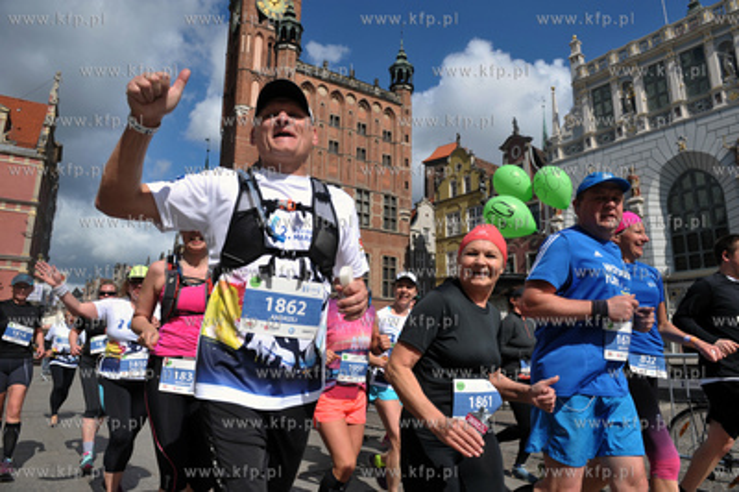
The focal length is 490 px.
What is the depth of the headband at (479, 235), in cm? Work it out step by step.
Edges: (458, 247), (507, 246)
Physical size across the view ≈ 18.5 cm
Size in the image = sqrt((507 - 458)^2 + (247 - 246)^2) = 49 px
Depth = focal length * physical size / size in the image = 490 * 18.5 / 49 = 185.0 cm
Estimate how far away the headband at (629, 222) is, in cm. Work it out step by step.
Edges: (615, 232), (641, 219)
Physical size across the view ≈ 13.9 cm
Size in the image = sqrt((641 - 615)^2 + (232 - 219)^2) = 29 px
Depth = focal length * physical size / size in the image = 490 * 13.9 / 29 = 234.9 cm
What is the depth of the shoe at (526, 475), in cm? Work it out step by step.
Edges: (513, 465), (533, 484)
Physical size across the view ≈ 20.9 cm
Size in the image = sqrt((533 - 513)^2 + (484 - 465)^2) = 28 px
Depth = focal length * physical size / size in the image = 490 * 20.9 / 28 = 365.8 cm
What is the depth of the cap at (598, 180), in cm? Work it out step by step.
Edges: (576, 189), (630, 186)
Physical size across the view ≈ 24.0 cm
Size in the image = sqrt((630 - 576)^2 + (189 - 186)^2) = 54 px
Depth = focal length * physical size / size in the image = 490 * 24.0 / 54 = 217.8 cm
